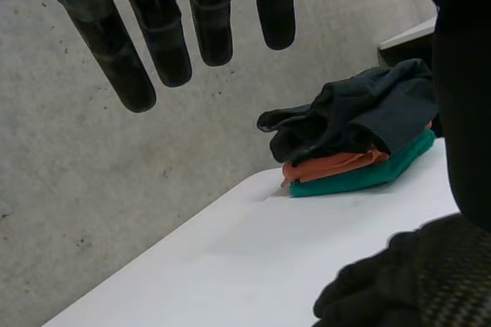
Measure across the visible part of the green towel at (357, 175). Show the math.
Actual span ~ 21.8 cm
Edges: (309, 195), (430, 147)
Apparent span = sqrt((430 - 309)**2 + (195 - 147)**2) = 130 px
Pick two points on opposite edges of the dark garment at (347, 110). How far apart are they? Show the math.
Actual span ~ 10.4 cm
Edges: (337, 81), (362, 152)
Apparent span = sqrt((362 - 337)**2 + (152 - 81)**2) = 75 px
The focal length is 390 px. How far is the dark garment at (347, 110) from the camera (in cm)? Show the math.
Depth = focal length * actual span / apparent span = 390 * 10.4 / 75 = 54.1 cm
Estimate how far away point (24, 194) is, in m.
0.58
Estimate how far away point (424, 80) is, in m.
0.58
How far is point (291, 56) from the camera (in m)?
1.16
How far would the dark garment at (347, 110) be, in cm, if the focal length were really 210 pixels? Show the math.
Depth = focal length * actual span / apparent span = 210 * 10.4 / 75 = 29.1 cm
